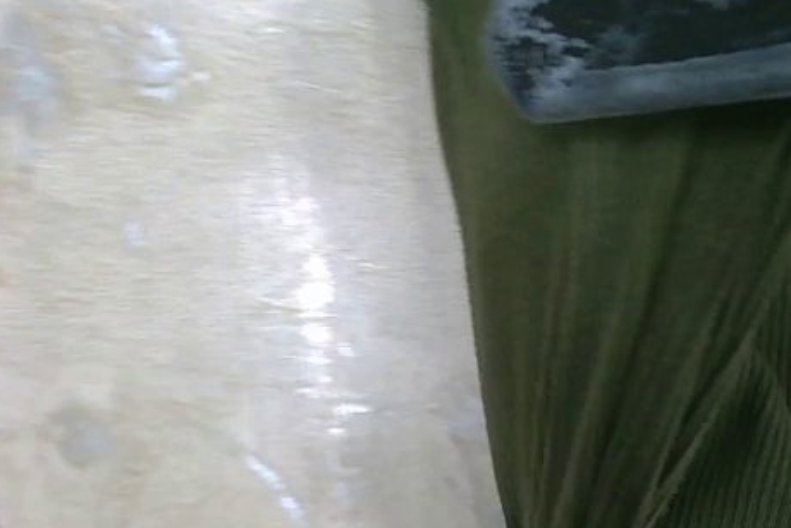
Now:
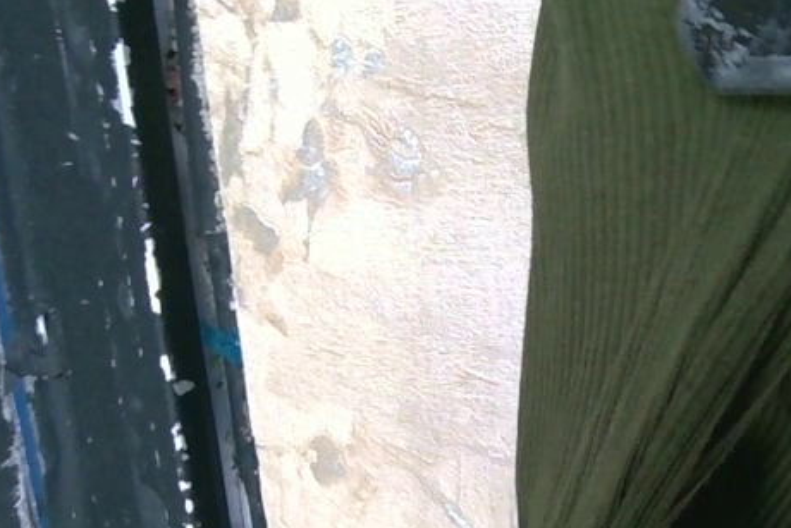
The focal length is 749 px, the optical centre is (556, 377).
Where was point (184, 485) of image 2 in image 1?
out of view
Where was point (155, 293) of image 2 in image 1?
out of view
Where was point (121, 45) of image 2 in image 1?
out of view
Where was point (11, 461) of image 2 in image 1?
out of view
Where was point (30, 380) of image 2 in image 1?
out of view
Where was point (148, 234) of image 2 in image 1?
out of view
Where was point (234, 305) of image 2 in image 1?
out of view
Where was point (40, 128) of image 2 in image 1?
out of view
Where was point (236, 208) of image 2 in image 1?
out of view
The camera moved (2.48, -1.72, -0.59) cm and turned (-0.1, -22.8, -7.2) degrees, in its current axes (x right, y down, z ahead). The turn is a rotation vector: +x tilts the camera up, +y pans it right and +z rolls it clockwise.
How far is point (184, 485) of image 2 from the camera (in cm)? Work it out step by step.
Match in image 1: out of view, so can't triangulate
Estimated depth: about 20.2 cm
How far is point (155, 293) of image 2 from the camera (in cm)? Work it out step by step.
Match in image 1: out of view, so can't triangulate
Estimated depth: about 19.0 cm
